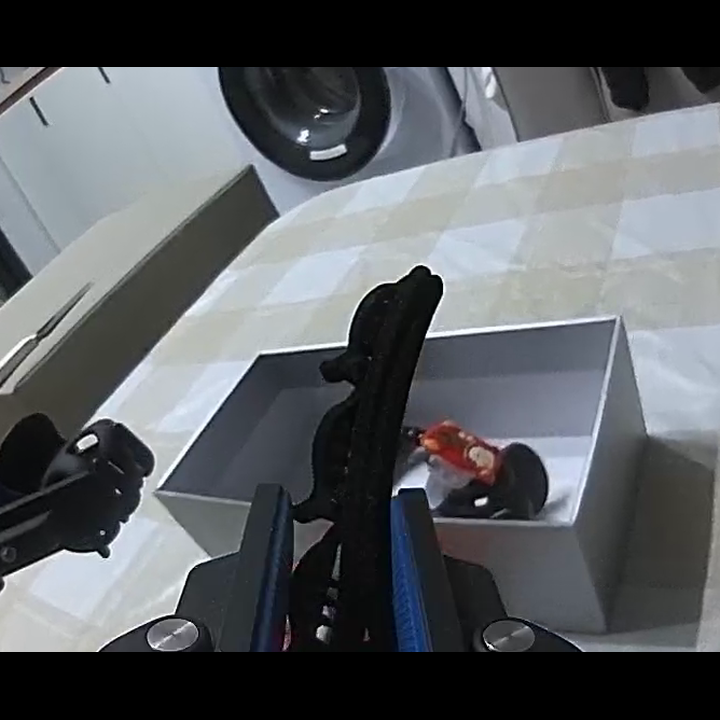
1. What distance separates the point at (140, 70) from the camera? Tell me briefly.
I'd estimate 68.5 in.
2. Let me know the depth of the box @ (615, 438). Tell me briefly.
I'd say 8.5 in.
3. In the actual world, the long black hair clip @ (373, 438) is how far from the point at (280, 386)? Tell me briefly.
8.7 in
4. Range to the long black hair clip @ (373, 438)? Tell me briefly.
About 5.1 in.
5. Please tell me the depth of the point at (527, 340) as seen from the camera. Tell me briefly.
Depth: 10.3 in.
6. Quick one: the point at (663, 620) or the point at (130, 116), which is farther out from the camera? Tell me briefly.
The more distant is the point at (130, 116).
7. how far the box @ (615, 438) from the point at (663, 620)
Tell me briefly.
Just about 2.6 in.
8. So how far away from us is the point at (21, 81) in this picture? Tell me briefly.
The depth is 77.2 in.
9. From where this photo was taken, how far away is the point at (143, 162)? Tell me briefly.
Close to 77.9 in.
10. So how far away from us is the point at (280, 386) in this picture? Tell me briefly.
Roughly 13.6 in from the viewpoint.
